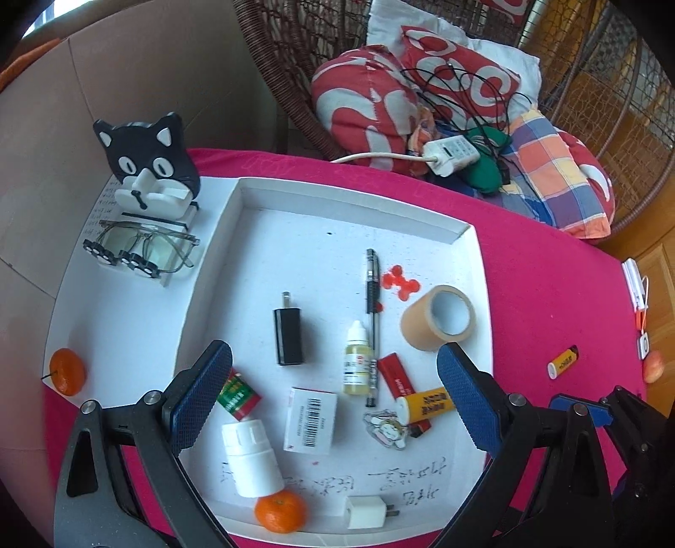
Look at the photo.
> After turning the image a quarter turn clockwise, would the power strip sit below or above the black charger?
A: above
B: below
B
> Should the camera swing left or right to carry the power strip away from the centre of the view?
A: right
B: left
B
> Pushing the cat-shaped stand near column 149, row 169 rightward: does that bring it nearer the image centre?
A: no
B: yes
B
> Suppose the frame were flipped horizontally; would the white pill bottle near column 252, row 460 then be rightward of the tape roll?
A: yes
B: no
A
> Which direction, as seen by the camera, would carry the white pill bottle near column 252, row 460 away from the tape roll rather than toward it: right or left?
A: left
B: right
A
